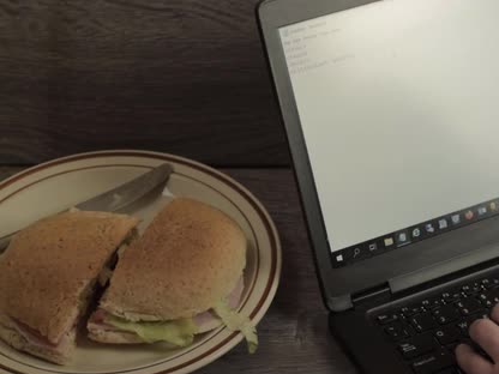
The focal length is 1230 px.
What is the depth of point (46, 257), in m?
0.788
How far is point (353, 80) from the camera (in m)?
0.792
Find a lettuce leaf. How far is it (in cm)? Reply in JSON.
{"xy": [158, 330], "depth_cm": 78.7}
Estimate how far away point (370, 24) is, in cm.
79.4
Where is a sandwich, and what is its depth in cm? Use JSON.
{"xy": [176, 281], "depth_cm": 78.1}
